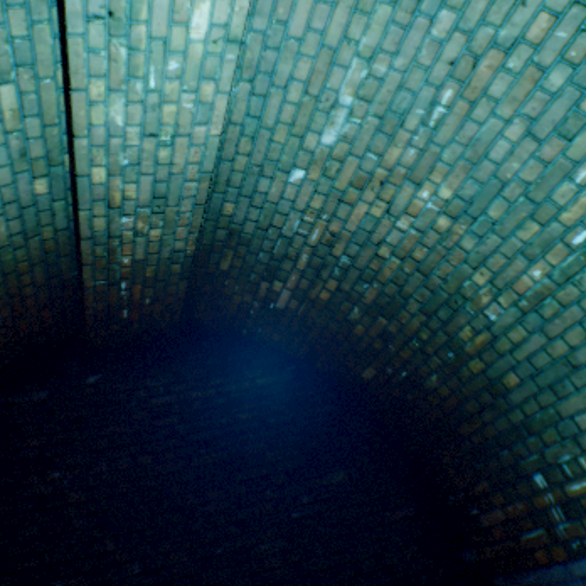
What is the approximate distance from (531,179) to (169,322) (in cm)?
320

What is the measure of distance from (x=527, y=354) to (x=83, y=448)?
3.39m

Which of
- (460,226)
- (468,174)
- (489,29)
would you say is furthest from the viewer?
(460,226)

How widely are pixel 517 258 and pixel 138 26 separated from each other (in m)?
2.36

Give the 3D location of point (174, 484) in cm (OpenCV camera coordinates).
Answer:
(-98, 150, 456)

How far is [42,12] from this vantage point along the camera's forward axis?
2138 millimetres

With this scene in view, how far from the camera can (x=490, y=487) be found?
13.5ft

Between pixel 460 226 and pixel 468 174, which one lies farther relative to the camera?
pixel 460 226

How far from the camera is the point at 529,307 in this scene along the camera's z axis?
3.25 meters

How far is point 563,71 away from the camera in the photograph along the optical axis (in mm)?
2364

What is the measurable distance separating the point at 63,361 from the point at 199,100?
3023 millimetres

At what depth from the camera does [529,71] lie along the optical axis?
7.98ft

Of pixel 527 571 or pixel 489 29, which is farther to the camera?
pixel 527 571

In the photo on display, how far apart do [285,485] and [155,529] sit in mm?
1072

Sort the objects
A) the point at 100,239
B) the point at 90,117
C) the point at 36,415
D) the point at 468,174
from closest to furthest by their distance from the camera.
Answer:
the point at 90,117, the point at 468,174, the point at 100,239, the point at 36,415

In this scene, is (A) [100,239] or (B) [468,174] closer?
(B) [468,174]

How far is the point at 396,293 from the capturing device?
3.94m

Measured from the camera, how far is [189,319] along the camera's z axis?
5072 mm

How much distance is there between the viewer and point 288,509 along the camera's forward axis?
4642mm

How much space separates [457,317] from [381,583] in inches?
86.1

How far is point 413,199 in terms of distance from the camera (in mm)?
3268

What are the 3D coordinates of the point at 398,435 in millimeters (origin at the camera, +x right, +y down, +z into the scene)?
(877, 1170, 4915)

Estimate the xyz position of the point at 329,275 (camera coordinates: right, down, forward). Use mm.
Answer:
(262, -159, 4139)
